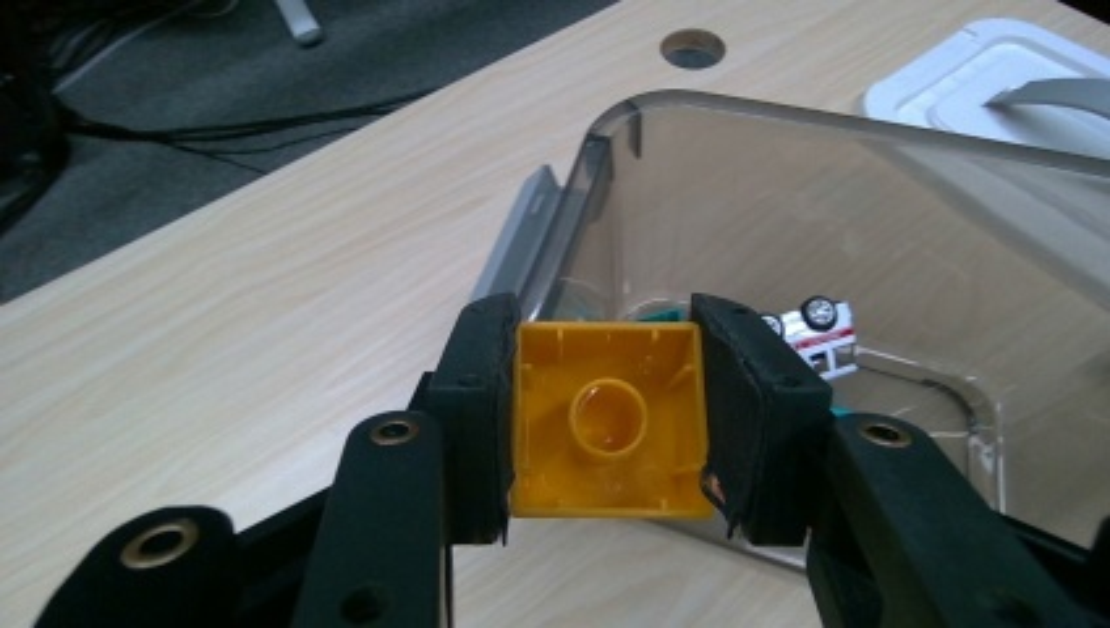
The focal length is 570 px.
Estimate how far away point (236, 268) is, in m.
0.363
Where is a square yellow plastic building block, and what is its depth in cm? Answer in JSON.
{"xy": [611, 440], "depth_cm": 9.6}
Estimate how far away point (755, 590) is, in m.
0.254
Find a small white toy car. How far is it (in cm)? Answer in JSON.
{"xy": [815, 328], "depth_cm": 26.5}
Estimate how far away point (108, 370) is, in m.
0.332
